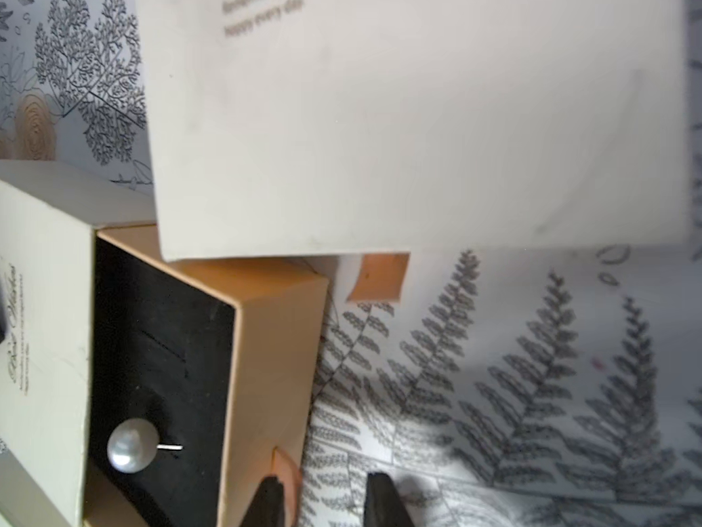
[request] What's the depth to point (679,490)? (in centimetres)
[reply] 8 cm or so.
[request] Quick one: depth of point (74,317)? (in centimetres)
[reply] 12 cm.
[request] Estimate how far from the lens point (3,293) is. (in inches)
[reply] Its depth is about 6 in.
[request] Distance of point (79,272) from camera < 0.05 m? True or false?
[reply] false
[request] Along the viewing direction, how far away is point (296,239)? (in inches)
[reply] Close to 3 in.
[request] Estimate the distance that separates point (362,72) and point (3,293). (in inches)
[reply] Straight line: 6 in.
